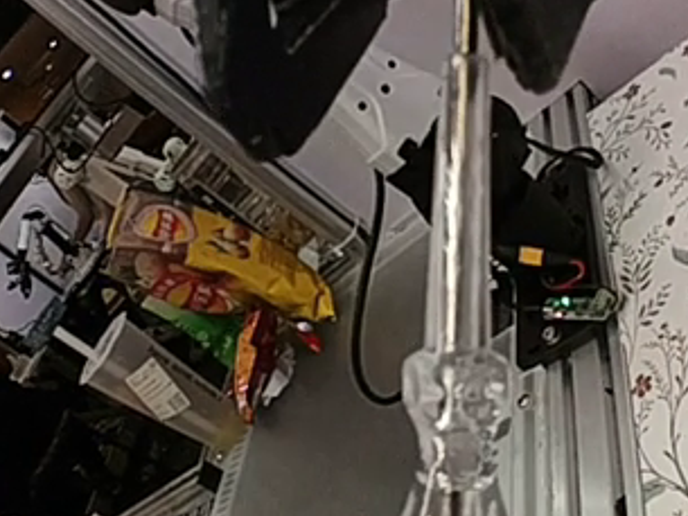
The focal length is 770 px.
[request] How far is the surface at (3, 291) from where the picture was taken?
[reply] 138.3 inches
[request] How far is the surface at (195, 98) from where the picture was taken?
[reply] 29.9 inches
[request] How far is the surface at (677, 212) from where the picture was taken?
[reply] 18.6 inches
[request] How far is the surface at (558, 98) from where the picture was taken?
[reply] 28.1 inches
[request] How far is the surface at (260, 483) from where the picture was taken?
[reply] 28.7 inches
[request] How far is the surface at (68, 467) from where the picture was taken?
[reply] 108.0 inches
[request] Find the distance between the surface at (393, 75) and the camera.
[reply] 18.6 inches
